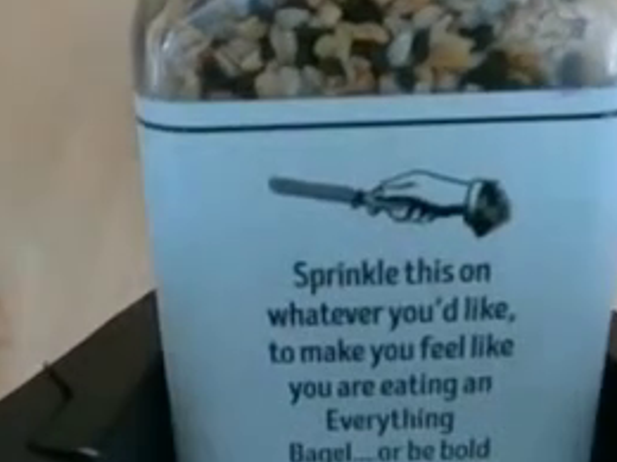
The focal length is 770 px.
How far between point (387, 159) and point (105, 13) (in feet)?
0.28

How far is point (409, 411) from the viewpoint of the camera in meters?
0.07

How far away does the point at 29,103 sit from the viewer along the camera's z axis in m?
0.13

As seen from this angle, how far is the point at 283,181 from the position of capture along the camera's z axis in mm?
62

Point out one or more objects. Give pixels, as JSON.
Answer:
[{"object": "clear seasoning jar", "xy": [385, 219]}]

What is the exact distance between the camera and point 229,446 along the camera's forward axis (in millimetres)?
73

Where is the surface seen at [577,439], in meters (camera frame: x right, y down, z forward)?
(0.025, 0.020, 0.075)

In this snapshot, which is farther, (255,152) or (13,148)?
(13,148)

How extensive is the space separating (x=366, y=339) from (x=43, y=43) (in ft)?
0.29

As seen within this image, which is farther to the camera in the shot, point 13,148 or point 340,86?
point 13,148

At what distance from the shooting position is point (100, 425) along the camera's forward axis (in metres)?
0.06

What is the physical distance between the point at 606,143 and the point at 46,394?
2.09 inches

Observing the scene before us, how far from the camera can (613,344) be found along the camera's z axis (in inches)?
3.22

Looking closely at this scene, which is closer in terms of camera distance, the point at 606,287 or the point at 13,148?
the point at 606,287

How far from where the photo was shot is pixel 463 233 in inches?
2.53

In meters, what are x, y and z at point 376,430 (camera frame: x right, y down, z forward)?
(0.006, 0.018, 0.072)

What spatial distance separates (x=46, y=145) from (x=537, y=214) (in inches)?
3.84

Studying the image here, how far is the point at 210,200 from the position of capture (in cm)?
6.3
